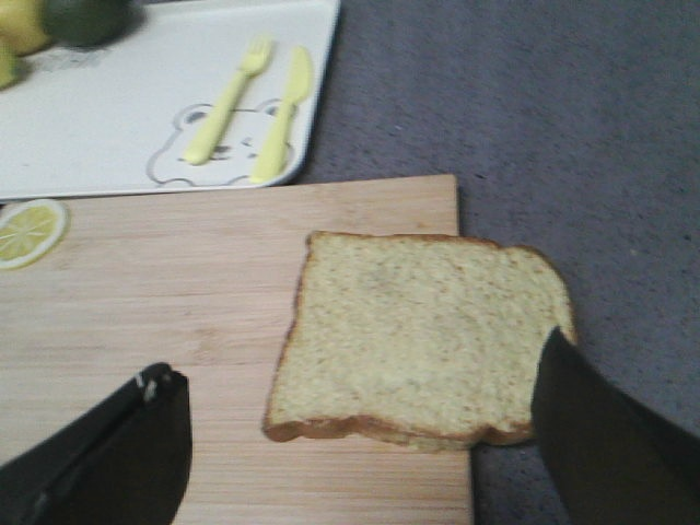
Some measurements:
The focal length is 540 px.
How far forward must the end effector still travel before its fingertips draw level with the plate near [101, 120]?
0.379 m
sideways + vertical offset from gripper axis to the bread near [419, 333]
right: 0.033 m and down: 0.063 m
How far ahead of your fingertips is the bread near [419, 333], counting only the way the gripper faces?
0.141 m
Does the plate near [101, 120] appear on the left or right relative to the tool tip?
left
